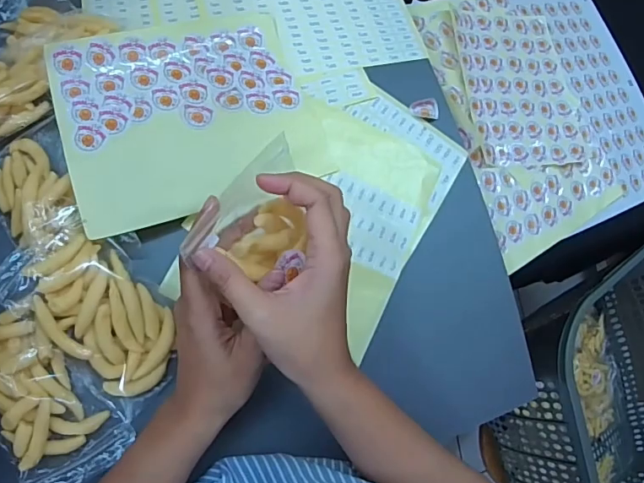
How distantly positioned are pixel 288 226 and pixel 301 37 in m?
0.216

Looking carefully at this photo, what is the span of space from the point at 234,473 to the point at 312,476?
0.055 meters

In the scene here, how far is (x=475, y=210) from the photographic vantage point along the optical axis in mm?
457

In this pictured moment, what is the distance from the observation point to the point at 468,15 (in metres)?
0.605

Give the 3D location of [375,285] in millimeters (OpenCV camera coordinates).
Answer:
(44, 36, 422)

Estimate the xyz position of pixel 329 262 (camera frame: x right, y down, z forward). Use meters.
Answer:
(0.004, 0.012, 0.291)

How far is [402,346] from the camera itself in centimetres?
41.7

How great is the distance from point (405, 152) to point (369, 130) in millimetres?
38

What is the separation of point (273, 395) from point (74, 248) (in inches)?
7.20

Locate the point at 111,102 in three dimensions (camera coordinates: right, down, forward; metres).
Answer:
(-0.166, -0.109, 0.377)

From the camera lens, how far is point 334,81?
457 millimetres

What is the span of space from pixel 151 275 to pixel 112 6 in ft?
0.878

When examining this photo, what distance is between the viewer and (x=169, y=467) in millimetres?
306

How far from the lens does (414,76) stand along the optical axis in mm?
480

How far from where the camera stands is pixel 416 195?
445 mm

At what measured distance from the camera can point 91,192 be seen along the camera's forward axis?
0.354 m

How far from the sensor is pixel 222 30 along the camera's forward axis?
0.429 m

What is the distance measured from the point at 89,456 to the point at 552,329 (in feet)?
2.039
